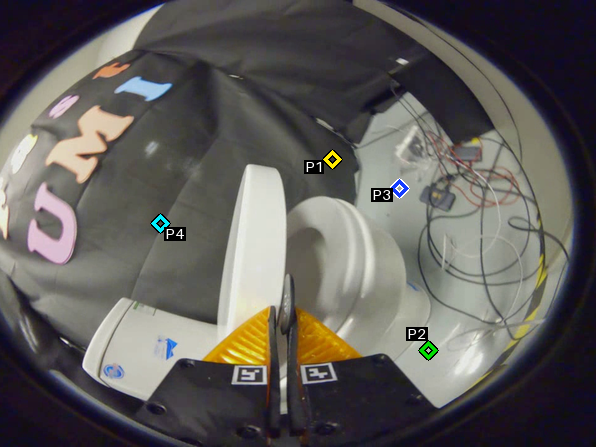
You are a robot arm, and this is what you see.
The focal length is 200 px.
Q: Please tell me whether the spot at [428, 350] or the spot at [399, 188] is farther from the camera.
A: That's the spot at [399, 188].
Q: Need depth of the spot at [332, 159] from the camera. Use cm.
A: Roughly 88.3 centimetres from the viewpoint.
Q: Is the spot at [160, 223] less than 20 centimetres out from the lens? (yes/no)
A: No.
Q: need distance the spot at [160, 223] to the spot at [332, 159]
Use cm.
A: Roughly 76.4 centimetres.
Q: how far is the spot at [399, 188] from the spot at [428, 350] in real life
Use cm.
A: It comes to 53.3 centimetres.
